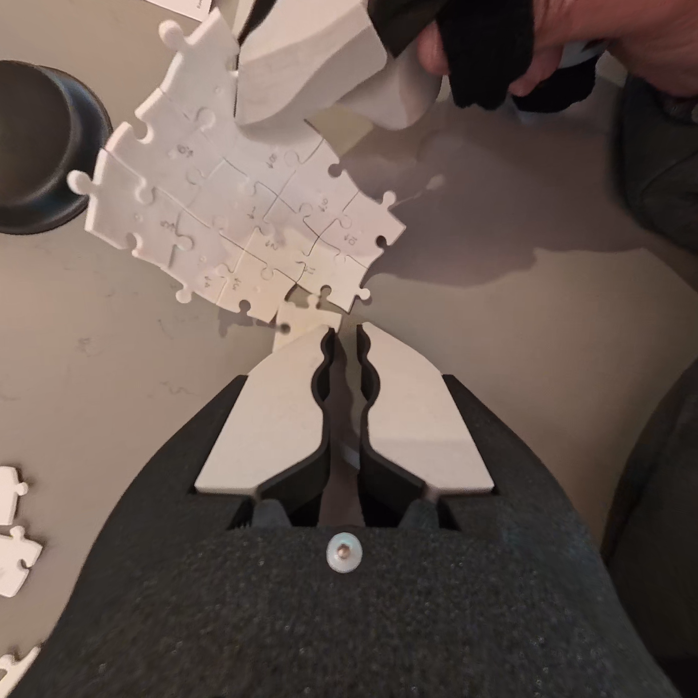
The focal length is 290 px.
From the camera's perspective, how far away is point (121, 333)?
5.85 inches

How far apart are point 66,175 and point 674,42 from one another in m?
0.238

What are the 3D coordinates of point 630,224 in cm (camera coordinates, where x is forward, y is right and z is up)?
(14.9, 14.3, 6.3)

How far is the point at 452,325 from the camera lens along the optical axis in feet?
0.482

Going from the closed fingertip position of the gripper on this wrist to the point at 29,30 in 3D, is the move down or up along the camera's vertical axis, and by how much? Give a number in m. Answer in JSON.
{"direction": "up", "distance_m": 0.163}

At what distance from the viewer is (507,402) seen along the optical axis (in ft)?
0.473

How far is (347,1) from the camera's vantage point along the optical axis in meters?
0.067

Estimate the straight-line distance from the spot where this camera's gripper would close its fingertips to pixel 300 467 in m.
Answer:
0.085

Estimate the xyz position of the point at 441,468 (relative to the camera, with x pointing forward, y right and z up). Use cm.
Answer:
(6.7, 2.1, -2.7)

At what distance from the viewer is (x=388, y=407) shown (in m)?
0.083

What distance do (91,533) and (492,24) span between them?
0.245 m

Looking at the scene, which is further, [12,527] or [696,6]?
[12,527]

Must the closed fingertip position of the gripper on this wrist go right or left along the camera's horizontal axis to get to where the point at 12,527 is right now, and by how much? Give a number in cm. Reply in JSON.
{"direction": "left", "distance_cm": 16.2}

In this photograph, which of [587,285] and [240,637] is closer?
[240,637]

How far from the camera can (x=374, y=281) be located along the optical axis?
149mm

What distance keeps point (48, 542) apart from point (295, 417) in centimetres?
16.4

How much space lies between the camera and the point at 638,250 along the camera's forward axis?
0.148 m

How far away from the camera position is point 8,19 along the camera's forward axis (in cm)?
15.9

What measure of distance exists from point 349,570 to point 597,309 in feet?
0.550

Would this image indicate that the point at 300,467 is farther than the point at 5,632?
No

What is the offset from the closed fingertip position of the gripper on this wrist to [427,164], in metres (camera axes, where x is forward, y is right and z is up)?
(0.009, 0.042, 0.086)

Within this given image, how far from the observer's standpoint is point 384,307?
5.83 inches

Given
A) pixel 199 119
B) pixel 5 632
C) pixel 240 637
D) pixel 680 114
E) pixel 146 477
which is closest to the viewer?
pixel 240 637

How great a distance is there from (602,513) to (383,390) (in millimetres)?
139

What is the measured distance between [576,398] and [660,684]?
0.127 metres

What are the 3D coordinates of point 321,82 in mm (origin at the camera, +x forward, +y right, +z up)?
(82, -8, 74)

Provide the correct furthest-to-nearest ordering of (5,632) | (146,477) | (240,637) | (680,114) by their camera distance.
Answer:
(5,632), (680,114), (146,477), (240,637)
